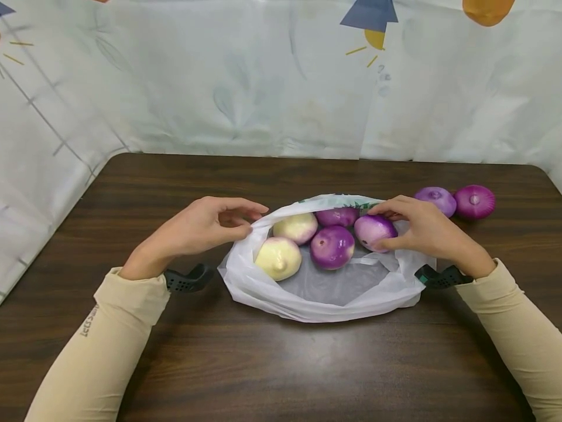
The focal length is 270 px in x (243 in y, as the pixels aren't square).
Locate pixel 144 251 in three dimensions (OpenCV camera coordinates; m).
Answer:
(-0.147, 0.050, 0.329)

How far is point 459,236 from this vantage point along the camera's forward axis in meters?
0.325

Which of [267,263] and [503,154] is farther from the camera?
[503,154]

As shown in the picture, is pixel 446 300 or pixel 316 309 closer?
pixel 316 309

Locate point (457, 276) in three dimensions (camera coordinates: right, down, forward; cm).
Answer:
(23.8, 10.0, 33.5)

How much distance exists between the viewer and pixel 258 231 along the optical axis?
0.416 metres

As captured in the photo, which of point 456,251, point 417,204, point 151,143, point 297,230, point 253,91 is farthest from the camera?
point 151,143

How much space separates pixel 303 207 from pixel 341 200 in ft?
0.210

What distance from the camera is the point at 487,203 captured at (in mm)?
450

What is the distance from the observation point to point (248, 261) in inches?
15.03

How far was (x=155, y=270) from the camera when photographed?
33.8 cm

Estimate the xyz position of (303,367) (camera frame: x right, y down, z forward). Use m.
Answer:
(0.031, 0.236, 0.368)

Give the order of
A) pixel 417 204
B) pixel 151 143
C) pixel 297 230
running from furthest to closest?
1. pixel 151 143
2. pixel 297 230
3. pixel 417 204

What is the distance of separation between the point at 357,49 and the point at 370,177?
271 millimetres

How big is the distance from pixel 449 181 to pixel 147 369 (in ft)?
2.099

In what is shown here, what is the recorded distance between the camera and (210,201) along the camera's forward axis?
14.58 inches

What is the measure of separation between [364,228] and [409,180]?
0.742 ft

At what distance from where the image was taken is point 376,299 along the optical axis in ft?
1.138

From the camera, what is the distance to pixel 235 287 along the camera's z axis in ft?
1.244

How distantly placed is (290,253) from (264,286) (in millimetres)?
76

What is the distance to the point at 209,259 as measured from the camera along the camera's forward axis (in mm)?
485

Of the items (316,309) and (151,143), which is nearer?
(316,309)

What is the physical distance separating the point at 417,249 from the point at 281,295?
0.645ft
